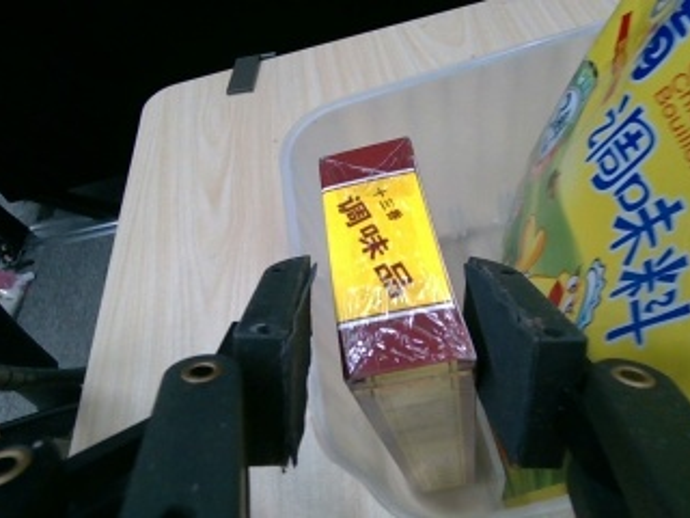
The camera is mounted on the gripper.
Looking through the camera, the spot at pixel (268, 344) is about 70 millimetres away.
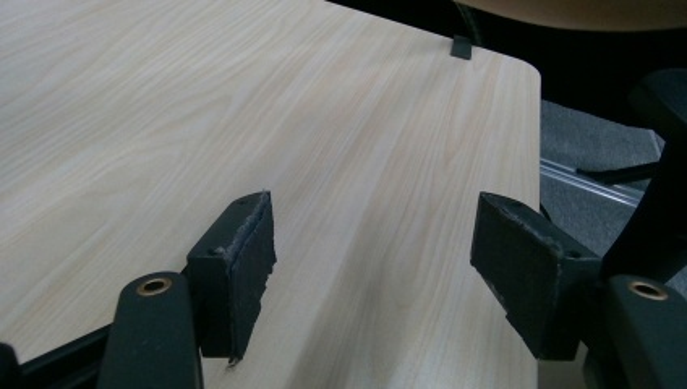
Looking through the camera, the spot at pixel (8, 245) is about 172 millimetres away.
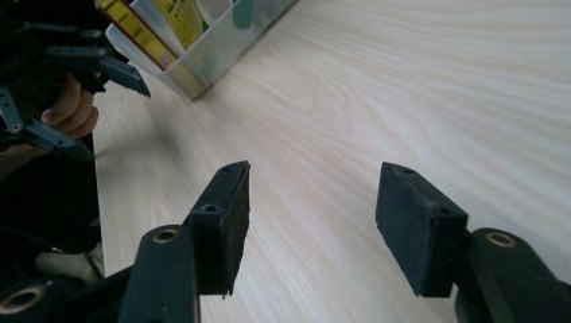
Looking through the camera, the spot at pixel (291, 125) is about 241 millimetres away.
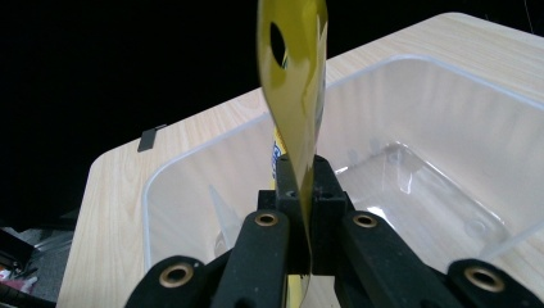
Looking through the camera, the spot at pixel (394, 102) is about 250 millimetres away.
